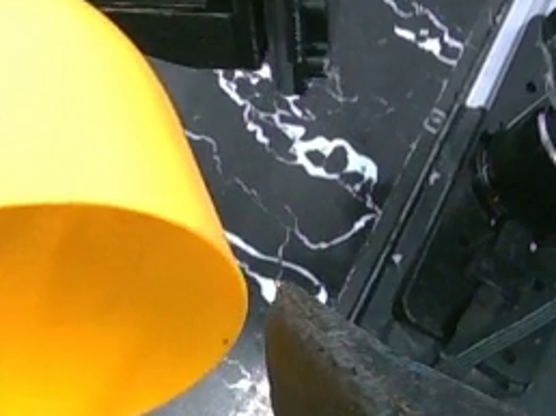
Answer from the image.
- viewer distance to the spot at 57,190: 12.9 centimeters
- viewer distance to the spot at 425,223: 43.3 centimeters
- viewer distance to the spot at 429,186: 44.1 centimeters
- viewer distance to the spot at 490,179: 43.6 centimeters
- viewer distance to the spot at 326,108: 44.0 centimeters
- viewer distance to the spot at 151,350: 17.4 centimeters
